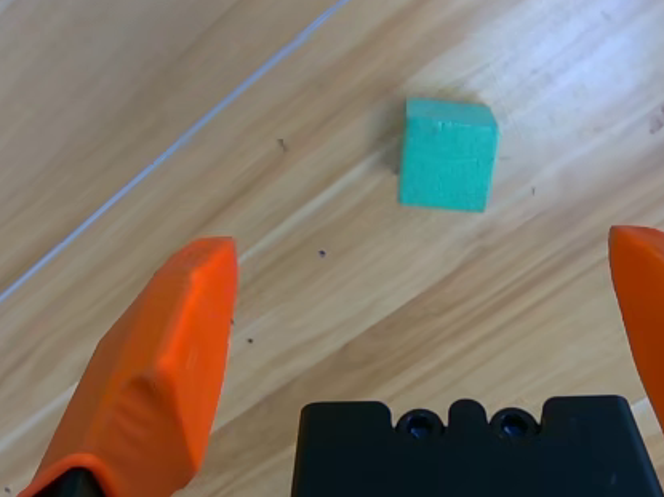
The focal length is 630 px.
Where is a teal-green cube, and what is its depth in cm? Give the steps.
Pixel: (448, 152)
Endpoints: (404, 151), (494, 159)
Size in pixels = √((494 - 404)² + (159 - 151)²) = 90 px
Real size ≈ 4.0 cm
Distance from the camera = focal length × real size / size in pixels = 630 × 4.0 / 90 = 28.0 cm
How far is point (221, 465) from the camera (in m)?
0.402
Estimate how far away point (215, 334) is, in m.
0.121
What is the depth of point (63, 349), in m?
0.370
